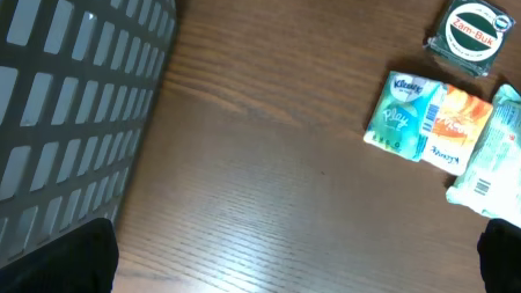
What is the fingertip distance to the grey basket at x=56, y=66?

It measures 162 mm.

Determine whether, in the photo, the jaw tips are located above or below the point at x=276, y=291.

In the photo, the jaw tips are above the point at x=276, y=291.

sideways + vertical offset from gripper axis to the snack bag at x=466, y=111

Go 160 mm right and 85 mm down.

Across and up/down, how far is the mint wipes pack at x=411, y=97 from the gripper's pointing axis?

Move 106 mm right and 70 mm down.

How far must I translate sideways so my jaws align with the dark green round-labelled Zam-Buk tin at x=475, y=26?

That's 173 mm right.

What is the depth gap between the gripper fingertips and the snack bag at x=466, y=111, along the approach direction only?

Looks like 243 mm.

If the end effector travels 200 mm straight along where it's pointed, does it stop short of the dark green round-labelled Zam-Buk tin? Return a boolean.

True

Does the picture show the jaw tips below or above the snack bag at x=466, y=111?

The jaw tips appear below the snack bag at x=466, y=111 in the picture.

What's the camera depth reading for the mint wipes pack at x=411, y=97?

342 mm.

